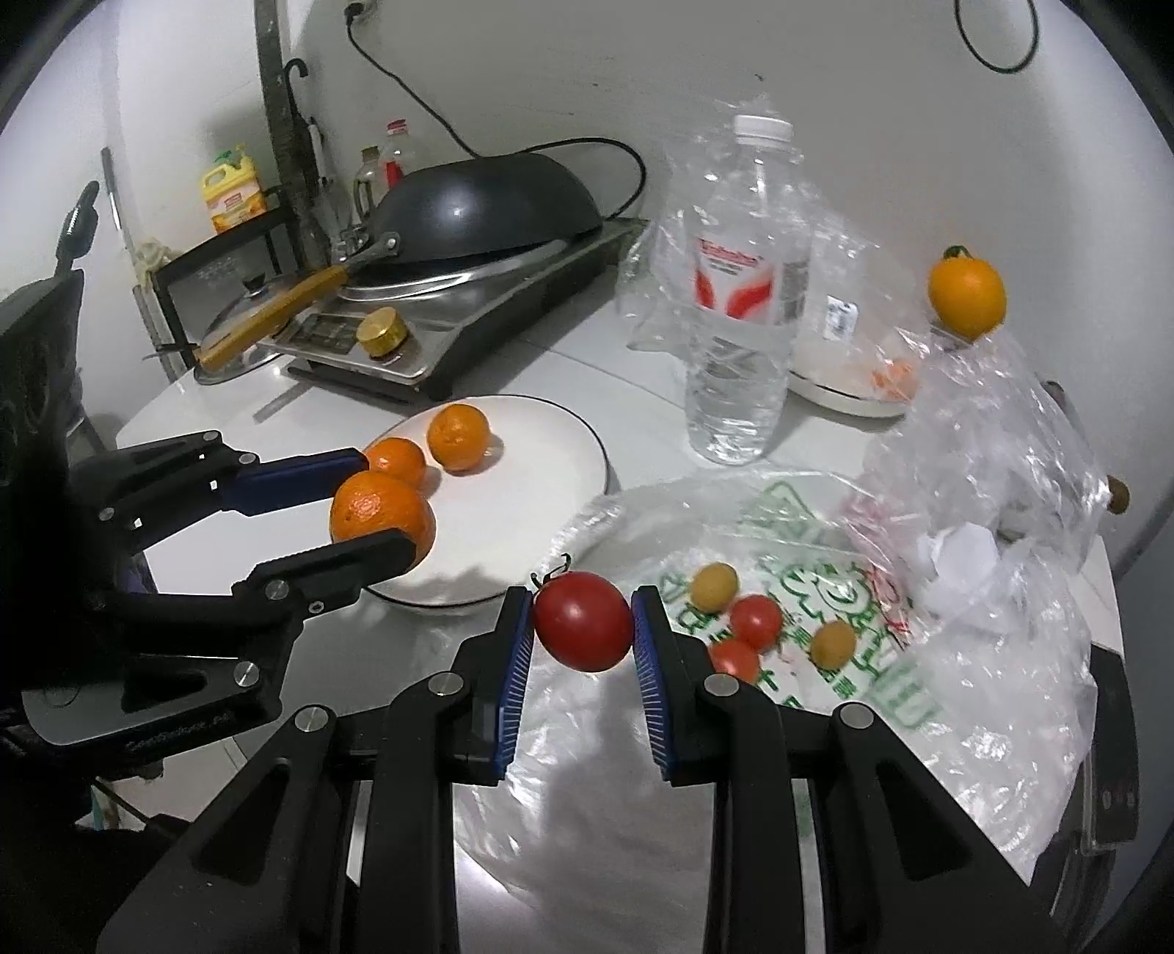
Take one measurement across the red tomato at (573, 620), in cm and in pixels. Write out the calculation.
Actual span ≈ 2.4 cm
Edges: (540, 643), (619, 590)
Span in pixels = √((619 - 540)² + (643 - 590)²) = 95 px
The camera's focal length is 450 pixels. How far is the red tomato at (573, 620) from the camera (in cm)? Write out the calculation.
Distance = focal length × actual span / span in pixels = 450 × 2.4 / 95 = 11.4 cm
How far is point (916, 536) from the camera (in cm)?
17.9
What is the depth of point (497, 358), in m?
0.434
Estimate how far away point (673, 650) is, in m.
0.089
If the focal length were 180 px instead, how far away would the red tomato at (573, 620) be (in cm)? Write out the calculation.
Distance = focal length × actual span / span in pixels = 180 × 2.4 / 95 = 4.5 cm
